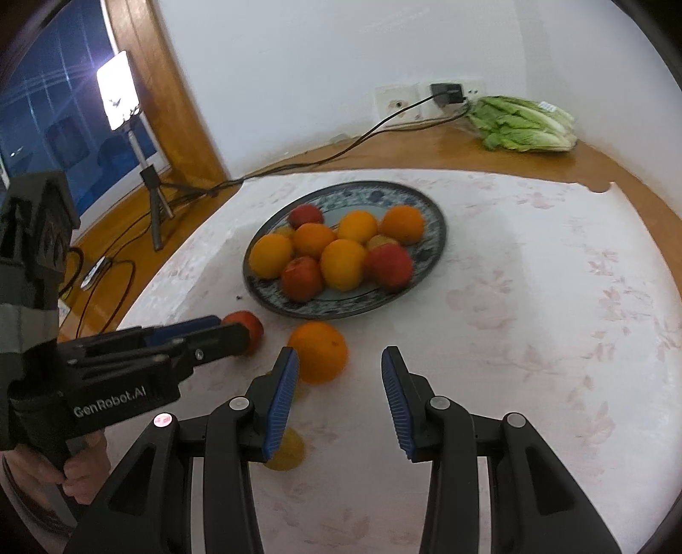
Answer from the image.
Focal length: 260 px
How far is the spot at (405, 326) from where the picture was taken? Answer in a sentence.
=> Relative to the camera, the spot at (405, 326) sits at a depth of 164 millimetres.
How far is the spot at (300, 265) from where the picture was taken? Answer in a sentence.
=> Relative to the camera, the spot at (300, 265) sits at a depth of 175 millimetres.
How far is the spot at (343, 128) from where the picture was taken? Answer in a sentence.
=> Relative to the camera, the spot at (343, 128) sits at a depth of 453 millimetres.
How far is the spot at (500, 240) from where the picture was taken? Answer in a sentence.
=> Relative to the camera, the spot at (500, 240) sits at a depth of 189 millimetres.
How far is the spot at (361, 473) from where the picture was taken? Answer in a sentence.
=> Relative to the camera, the spot at (361, 473) sits at a depth of 110 millimetres.
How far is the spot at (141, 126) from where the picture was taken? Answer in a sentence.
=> Relative to the camera, the spot at (141, 126) sits at a depth of 397 millimetres.
